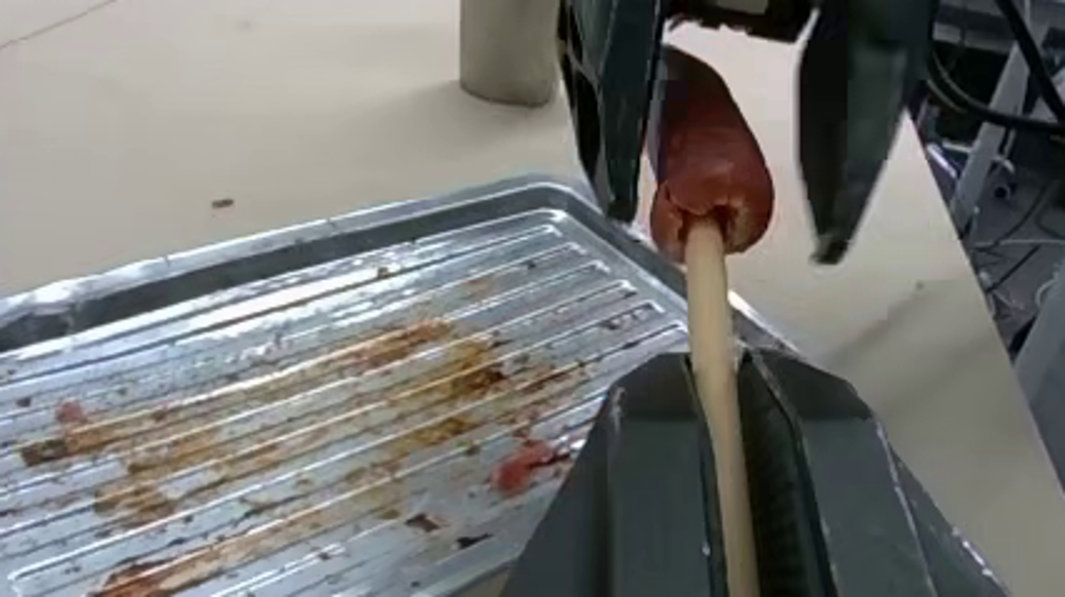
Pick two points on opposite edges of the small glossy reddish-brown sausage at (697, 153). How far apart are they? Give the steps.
Actual size ~ 1.5 cm
Endpoints: (653, 152), (760, 156)
Size in the image = sqrt((760 - 653)**2 + (156 - 152)**2) = 107 px
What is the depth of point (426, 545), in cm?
21.9
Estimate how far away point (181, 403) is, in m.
0.24
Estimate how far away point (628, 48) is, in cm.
14.1
